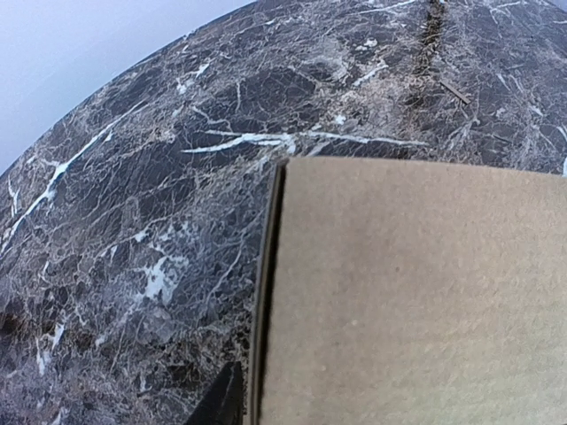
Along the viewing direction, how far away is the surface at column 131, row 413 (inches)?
Approximately 5.3 inches.
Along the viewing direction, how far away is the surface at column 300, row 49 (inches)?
Approximately 9.8 inches.
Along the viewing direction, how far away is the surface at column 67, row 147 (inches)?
Approximately 9.5 inches.
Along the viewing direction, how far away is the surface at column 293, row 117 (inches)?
Approximately 8.2 inches.
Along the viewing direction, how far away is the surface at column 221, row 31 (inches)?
Approximately 11.2 inches.
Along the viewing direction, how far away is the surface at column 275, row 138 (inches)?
Approximately 8.0 inches.
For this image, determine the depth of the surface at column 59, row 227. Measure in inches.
Approximately 7.9 inches.
